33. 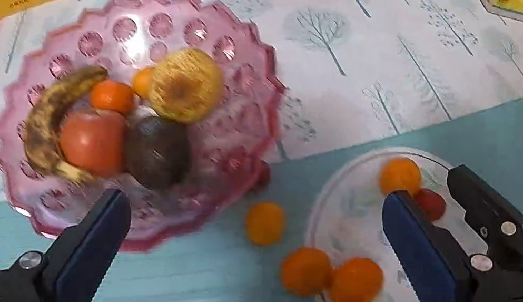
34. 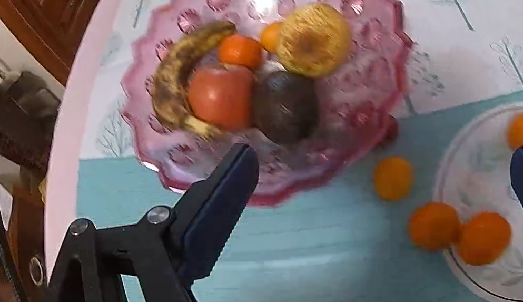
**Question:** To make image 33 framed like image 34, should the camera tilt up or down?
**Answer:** Down

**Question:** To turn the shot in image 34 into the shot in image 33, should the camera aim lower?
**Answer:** No

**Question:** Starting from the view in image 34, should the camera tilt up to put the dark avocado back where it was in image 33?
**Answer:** Yes

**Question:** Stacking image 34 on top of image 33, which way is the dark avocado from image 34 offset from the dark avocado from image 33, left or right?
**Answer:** Right

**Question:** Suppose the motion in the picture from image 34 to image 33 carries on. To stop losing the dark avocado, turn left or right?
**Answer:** Left

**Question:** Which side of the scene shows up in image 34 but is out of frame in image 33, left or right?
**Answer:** Left

